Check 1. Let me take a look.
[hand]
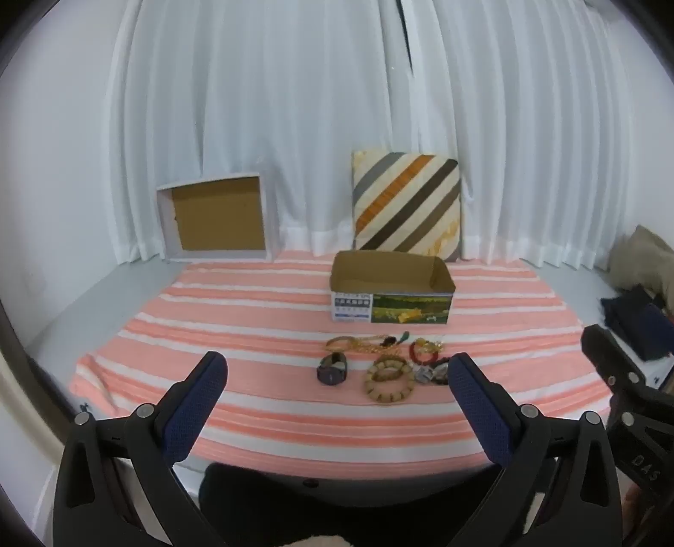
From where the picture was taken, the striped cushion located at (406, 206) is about 82.9 cm away.
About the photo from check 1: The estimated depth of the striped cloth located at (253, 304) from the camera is 65.5 cm.
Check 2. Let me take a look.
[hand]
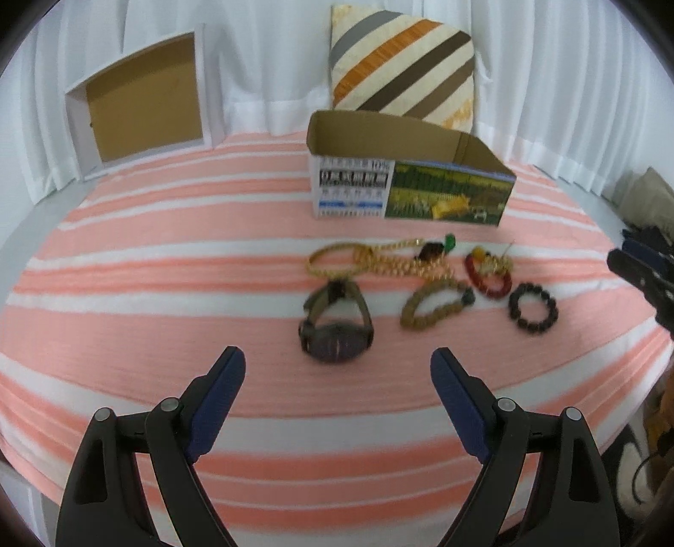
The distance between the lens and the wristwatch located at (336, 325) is 16.6 cm.
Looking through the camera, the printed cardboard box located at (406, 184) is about 28.5 cm away.
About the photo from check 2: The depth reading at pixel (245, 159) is 45.3 cm.
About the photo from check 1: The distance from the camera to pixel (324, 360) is 46.0 cm.
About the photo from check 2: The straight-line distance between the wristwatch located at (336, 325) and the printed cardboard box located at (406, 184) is 19.9 cm.
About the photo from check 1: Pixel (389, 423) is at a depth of 34.9 cm.
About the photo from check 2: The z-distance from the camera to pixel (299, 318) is 21.0 cm.
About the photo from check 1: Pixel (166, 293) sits 68.9 cm from the camera.
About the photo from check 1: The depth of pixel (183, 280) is 77.0 cm.
